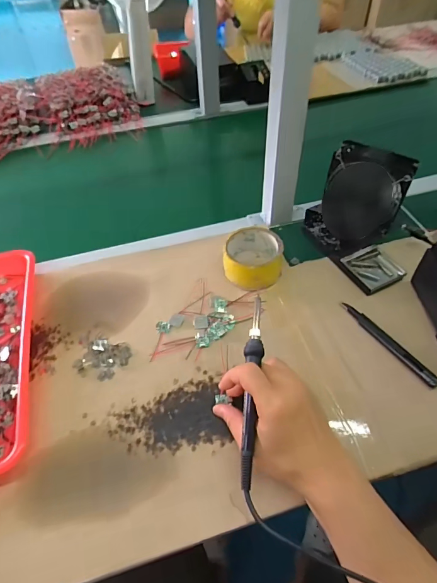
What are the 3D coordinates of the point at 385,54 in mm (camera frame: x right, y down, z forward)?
(517, -732, 1126)

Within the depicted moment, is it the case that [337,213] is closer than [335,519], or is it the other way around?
[335,519]

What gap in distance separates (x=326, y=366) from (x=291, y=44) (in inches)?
15.17

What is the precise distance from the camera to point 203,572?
1.578 ft

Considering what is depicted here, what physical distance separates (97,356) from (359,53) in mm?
1212

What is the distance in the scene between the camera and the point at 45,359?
0.48 meters

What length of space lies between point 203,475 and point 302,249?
0.38 metres

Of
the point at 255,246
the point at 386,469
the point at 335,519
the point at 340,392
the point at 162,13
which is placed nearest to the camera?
the point at 335,519

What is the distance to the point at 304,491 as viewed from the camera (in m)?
0.34

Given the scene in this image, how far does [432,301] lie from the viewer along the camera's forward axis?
1.570ft

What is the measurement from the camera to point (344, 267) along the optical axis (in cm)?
54.9

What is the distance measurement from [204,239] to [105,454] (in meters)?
0.35

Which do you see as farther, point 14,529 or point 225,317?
point 225,317

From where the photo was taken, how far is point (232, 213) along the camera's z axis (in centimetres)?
97.2

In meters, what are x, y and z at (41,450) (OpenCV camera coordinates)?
(-0.195, 0.175, 0.400)

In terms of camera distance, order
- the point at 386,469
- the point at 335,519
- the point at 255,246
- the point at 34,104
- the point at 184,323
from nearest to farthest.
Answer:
the point at 335,519 < the point at 386,469 < the point at 184,323 < the point at 255,246 < the point at 34,104

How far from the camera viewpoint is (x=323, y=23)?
122.3cm

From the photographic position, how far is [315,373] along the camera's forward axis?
1.479ft

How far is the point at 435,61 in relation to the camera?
106.5 cm

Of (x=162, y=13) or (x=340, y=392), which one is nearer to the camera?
(x=340, y=392)

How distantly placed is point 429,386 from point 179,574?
1.299 ft

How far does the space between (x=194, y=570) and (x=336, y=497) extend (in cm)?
26.7

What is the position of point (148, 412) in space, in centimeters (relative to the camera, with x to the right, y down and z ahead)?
(-8.2, 14.2, 42.7)
